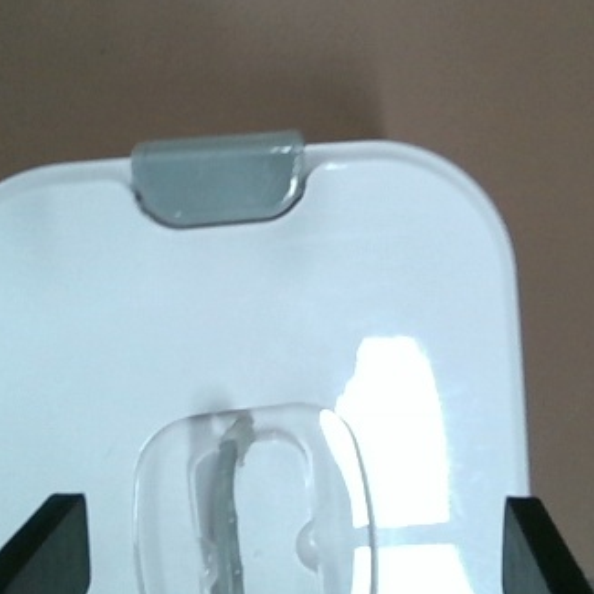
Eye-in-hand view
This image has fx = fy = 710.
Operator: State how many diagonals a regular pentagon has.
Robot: A regular pentagon has five diagonals.
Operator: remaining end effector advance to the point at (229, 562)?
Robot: Close to 0.117 meters.
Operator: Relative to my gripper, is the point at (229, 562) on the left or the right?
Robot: Looks like left.
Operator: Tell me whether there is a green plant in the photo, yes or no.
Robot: No, there isn't one.
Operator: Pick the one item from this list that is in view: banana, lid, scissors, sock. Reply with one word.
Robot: Lid
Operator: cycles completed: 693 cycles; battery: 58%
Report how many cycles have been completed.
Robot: 693 cycles
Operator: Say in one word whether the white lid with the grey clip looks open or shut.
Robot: Shut
